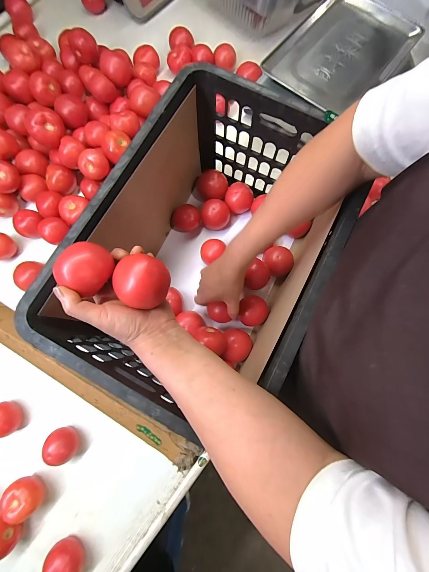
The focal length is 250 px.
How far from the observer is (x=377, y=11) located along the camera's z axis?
0.611 m

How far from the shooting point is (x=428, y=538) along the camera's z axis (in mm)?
148

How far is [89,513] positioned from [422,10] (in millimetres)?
1358

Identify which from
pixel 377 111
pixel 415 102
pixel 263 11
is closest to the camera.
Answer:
pixel 415 102

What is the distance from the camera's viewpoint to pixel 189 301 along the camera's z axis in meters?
0.576

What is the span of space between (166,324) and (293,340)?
0.523 ft

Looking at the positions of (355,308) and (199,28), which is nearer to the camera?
(355,308)

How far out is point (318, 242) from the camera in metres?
0.442

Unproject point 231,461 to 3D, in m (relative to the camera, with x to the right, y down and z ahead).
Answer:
(0.015, 0.162, 0.236)

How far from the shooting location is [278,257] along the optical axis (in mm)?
543

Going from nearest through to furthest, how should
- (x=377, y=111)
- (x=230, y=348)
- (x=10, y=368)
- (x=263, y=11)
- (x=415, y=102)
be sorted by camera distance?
(x=415, y=102)
(x=377, y=111)
(x=230, y=348)
(x=10, y=368)
(x=263, y=11)

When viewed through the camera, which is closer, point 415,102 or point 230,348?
point 415,102

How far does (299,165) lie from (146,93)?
483 millimetres

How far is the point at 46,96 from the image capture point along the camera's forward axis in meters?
0.611

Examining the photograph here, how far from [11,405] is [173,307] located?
384 mm

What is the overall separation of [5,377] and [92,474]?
28.1cm

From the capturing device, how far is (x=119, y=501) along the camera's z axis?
20.01 inches

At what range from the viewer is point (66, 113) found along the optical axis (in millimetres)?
593

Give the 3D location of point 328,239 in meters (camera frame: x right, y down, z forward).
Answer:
(0.161, -0.065, 0.358)

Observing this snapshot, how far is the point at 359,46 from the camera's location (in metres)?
0.583

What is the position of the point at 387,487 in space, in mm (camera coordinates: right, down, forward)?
(125, 146, 184)

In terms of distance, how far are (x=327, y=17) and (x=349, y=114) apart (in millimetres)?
540

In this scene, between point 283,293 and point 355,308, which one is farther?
point 283,293
